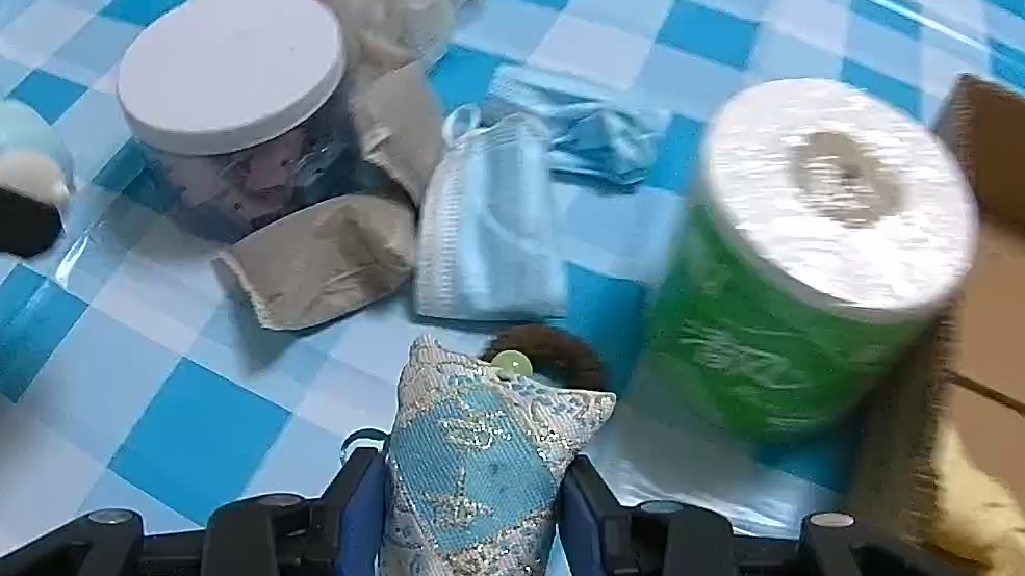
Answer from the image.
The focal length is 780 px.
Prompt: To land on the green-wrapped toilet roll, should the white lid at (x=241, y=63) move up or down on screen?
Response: down

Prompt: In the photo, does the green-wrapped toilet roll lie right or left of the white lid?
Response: right

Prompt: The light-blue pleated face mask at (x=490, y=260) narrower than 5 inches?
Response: yes

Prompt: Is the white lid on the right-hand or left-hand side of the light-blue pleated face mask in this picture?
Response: left

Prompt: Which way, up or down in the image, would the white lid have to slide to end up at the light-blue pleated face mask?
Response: down

